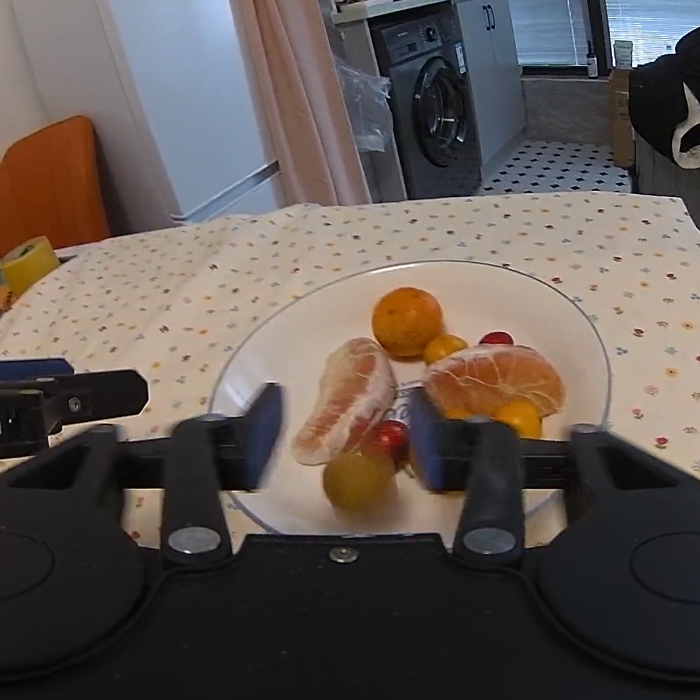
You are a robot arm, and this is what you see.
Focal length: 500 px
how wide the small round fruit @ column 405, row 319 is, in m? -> 0.038
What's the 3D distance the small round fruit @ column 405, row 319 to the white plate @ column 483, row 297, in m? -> 0.053
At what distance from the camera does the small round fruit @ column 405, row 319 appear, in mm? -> 283
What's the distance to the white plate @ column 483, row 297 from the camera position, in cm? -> 29.6
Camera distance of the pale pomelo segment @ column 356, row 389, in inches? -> 10.2
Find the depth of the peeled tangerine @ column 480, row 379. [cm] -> 23.5
